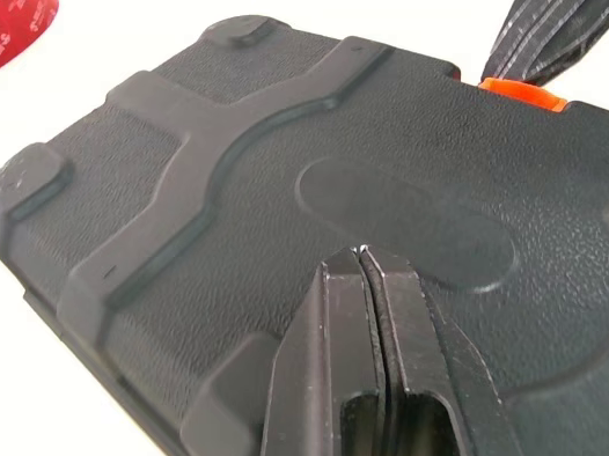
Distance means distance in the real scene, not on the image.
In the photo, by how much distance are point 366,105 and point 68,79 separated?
7.21 inches

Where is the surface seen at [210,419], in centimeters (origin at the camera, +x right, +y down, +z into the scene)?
(-2.1, 4.2, 10.0)

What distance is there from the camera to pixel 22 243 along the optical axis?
15.1 centimetres

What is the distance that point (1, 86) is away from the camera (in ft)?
0.899

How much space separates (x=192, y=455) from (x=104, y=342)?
4.1 cm

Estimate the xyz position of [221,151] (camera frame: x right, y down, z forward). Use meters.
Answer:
(-0.028, -0.026, 0.156)

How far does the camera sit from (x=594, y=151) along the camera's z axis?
5.84 inches

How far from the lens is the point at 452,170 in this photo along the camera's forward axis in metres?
0.152

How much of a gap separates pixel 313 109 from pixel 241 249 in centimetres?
8.9

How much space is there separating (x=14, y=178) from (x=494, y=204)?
0.162 metres

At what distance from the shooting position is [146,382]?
115 millimetres

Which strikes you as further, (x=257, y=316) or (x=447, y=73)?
(x=447, y=73)

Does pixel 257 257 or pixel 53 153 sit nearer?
pixel 257 257

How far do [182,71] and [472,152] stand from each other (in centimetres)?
12.2

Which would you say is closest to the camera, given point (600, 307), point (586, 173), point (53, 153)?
point (600, 307)

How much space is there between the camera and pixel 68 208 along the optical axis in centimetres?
15.6

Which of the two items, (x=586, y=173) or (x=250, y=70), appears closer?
(x=586, y=173)

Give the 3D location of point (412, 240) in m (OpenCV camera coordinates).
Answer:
(0.032, 0.004, 0.136)

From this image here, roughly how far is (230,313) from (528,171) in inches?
4.08

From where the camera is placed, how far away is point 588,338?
0.105 meters

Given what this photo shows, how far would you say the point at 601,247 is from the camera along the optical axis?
121 mm

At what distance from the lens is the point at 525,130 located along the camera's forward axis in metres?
0.159

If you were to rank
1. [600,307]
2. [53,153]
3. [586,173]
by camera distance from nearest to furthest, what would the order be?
[600,307]
[586,173]
[53,153]
